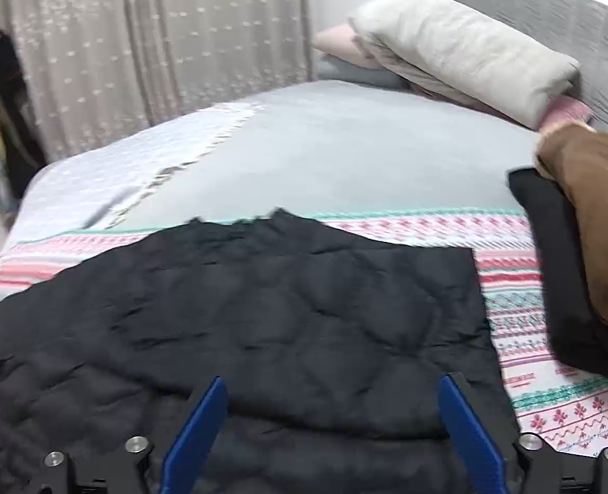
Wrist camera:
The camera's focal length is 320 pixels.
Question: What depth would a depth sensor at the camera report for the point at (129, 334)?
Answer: From the lens, the point at (129, 334) is about 28.0 centimeters away.

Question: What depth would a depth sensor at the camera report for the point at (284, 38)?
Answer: From the lens, the point at (284, 38) is about 216.7 centimeters away.

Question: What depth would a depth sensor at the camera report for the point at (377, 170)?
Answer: From the lens, the point at (377, 170) is about 59.4 centimeters away.

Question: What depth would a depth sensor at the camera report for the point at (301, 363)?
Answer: From the lens, the point at (301, 363) is about 23.8 centimeters away.

